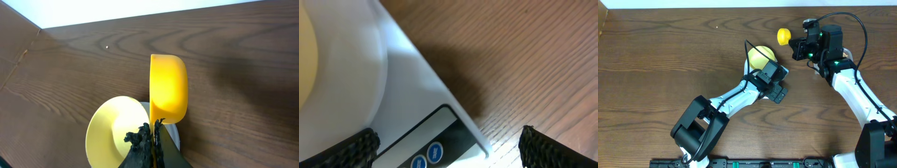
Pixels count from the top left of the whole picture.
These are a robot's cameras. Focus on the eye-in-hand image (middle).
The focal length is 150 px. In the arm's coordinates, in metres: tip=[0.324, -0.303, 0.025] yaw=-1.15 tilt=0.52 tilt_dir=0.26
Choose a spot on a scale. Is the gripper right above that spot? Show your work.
Scale: at (407, 98)
Spot straight below the gripper: (447, 134)
Offset right in the picture ≈ -0.027 m
Offset up in the picture ≈ 0.024 m
Picture right, in the arm's axes = (cos(yaw), sin(yaw)) = (cos(-1.15), sin(-1.15)) = (0.408, -0.913)
Picture up, in the arm's axes = (-sin(yaw), cos(yaw)) = (0.913, 0.408)
Move = offset right × picture right + offset up × picture up = -0.027 × (0.408, -0.913) + 0.024 × (0.913, 0.408) = (0.011, 0.034) m
New position = tip + move = (0.324, -0.303) + (0.011, 0.034) = (0.335, -0.269) m
Distance to move = √(0.011² + 0.034²) = 0.036 m
Lined up (within 0.02 m)? 0.036 ≥ 0.02, so no
